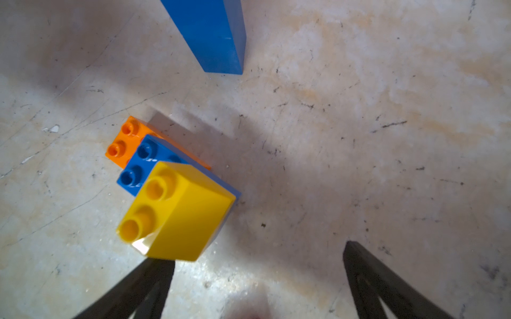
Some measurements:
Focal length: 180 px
Prompt: need to line up on the tall blue brick at (210, 23), how much each way
Answer in metres. Round it. Return JSON. Positive means right and down.
Response: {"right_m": -0.03, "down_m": -0.11}

Prompt: How far to the left or right of where the gripper is pointing is the separate orange brick at (135, 129) (metres)? Round it. Return JSON. Positive means right.
Response: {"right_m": -0.09}

Prompt: how far ahead along the gripper direction is the tall blue brick at (210, 23)
Answer in metres. Round it. Return JSON.
Response: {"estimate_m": 0.06}

Prompt: How far is the separate orange brick at (135, 129) in front of your fingers, counting only the gripper's forward direction (metres)? Round it. Return JSON.
Response: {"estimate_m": 0.06}

Prompt: Gripper vs the separate orange brick at (135, 129) in the camera picture: move up or move down to point straight at it? Return JSON.
Response: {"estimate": "up"}

